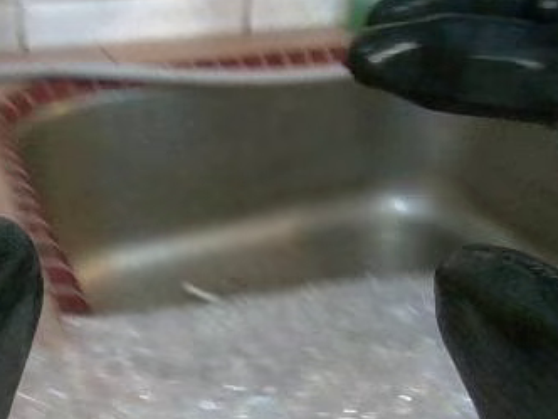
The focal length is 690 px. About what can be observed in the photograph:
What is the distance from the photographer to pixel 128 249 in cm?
50.8

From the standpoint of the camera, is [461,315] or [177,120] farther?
[177,120]

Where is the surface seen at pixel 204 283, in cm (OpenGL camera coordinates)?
(-5.9, -5.7, -51.6)

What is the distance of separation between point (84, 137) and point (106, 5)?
0.411 feet

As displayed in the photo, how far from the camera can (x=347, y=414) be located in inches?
5.82

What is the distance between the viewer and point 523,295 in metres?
0.089

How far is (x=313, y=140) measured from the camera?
1.839 ft

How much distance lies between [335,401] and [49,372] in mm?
62

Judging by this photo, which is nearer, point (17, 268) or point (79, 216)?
point (17, 268)

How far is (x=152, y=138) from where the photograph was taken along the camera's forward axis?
488 millimetres

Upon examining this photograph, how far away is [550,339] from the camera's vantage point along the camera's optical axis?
81 mm

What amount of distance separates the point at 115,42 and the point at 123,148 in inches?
4.18

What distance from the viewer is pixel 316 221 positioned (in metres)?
0.594

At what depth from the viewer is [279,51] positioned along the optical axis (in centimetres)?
55.0

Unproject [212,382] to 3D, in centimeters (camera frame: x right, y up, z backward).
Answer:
(-1.4, -3.7, -14.0)

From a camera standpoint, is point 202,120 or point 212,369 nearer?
point 212,369

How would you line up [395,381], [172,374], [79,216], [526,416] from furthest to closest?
[79,216], [395,381], [172,374], [526,416]

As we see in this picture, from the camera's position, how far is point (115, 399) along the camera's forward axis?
0.426 ft

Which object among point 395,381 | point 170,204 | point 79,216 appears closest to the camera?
point 395,381

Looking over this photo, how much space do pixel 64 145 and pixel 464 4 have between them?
0.975 ft

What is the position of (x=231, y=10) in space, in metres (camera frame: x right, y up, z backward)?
(-0.042, 0.166, -0.577)

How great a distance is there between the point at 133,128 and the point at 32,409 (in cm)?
37.2

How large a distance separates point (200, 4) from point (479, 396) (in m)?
0.512
